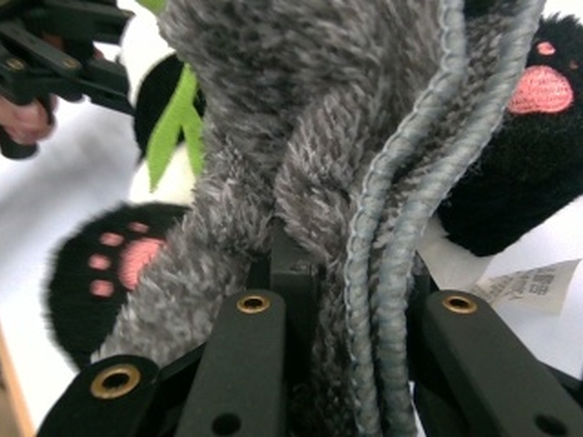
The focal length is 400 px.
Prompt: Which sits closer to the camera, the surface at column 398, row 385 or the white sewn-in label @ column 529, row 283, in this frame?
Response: The surface at column 398, row 385

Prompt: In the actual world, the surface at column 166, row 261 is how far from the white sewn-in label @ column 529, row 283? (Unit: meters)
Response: About 0.145 meters

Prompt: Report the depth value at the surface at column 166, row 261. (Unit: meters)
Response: About 0.114 meters

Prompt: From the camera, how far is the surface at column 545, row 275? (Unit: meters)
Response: About 0.160 meters

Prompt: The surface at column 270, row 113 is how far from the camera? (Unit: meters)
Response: About 0.094 meters

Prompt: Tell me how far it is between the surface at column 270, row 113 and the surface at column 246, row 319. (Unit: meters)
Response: About 0.049 meters

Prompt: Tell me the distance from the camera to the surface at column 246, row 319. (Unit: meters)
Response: About 0.069 meters

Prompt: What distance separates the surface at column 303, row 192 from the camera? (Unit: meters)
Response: About 0.086 meters

